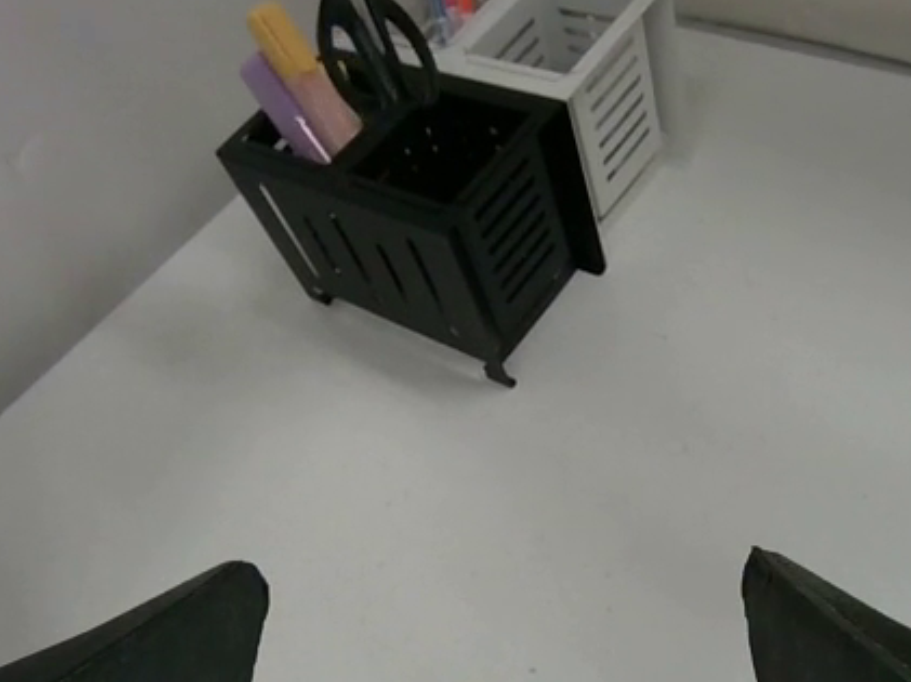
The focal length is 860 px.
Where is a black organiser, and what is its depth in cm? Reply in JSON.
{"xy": [449, 221], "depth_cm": 42.4}
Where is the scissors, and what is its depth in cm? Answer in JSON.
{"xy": [381, 85], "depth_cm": 48.9}
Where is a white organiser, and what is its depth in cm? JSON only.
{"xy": [568, 42], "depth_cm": 54.1}
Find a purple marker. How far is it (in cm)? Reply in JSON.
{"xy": [271, 92], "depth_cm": 49.5}
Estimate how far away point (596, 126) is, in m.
0.496
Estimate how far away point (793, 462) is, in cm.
45.2
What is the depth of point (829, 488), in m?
0.438
